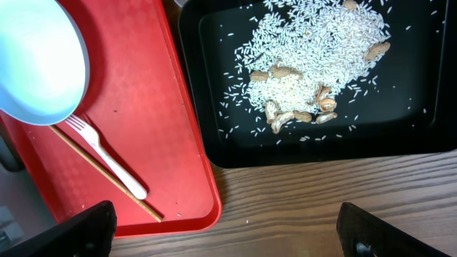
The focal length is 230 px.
[request] Does the part of the black tray at (397, 131) fall inside the left half of the frame?
[reply] no
[request] If we cropped this photo down to only its right half, would the part of the black tray at (397, 131) still be in it?
[reply] yes
